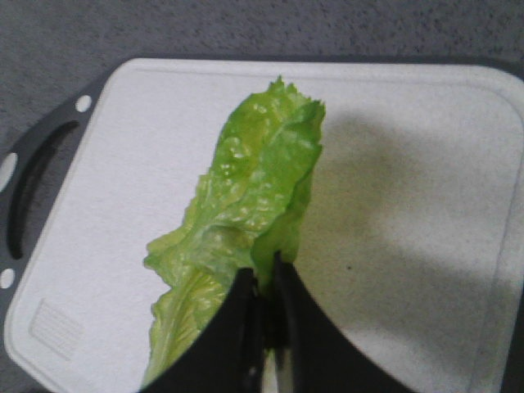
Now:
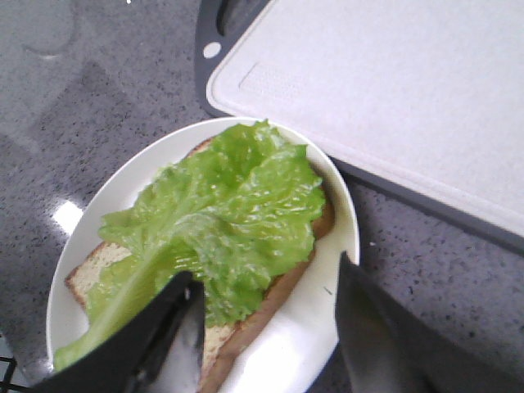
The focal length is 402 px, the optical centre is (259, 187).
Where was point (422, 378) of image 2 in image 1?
on the gripper
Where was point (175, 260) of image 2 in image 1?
out of view
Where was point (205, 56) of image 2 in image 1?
[2, 286]
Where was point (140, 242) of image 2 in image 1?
out of view
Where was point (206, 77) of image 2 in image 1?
[4, 315]
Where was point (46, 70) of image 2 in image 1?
out of view
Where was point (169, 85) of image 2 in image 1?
out of view
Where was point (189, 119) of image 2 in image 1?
out of view
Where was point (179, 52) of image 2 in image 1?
out of view
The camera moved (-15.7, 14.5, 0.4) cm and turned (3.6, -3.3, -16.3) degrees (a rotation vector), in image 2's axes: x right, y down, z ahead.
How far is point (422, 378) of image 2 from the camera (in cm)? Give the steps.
In image 1: it moves with the camera, so can't triangulate
Depth by eye ≈ 6.2 cm
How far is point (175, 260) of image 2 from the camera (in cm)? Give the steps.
In image 1: out of view, so can't triangulate
Depth by eye ≈ 19.4 cm
